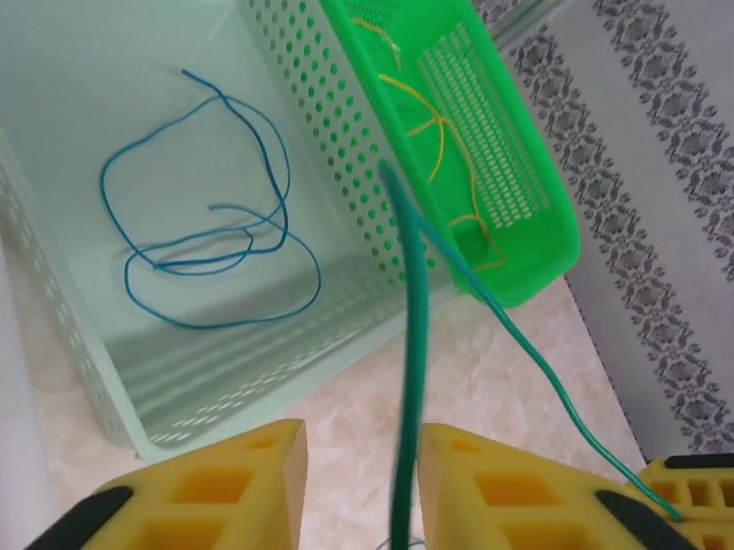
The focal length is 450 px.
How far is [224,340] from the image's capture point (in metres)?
0.298

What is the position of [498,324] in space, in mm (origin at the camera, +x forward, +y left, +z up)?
(517, -159, -53)

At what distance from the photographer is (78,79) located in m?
0.293

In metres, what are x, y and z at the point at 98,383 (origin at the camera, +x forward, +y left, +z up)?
(0.221, 0.129, -0.052)

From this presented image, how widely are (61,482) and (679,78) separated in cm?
78.3

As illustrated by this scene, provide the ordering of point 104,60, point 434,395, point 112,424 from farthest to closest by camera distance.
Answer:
1. point 434,395
2. point 104,60
3. point 112,424

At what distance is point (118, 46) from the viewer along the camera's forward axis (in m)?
0.320

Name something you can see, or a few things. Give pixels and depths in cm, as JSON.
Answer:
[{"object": "green basket", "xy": [539, 224], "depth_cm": 52.3}]

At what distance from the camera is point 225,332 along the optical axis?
301mm

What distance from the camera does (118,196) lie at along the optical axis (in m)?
0.285

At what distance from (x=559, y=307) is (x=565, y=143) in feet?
0.893

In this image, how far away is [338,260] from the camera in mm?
387

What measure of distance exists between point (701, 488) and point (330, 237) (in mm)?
291

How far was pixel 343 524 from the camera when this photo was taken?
312 mm

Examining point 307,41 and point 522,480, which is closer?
point 522,480

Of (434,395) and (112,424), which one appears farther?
(434,395)

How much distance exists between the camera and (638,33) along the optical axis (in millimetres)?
621

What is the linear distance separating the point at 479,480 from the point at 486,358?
0.432 meters
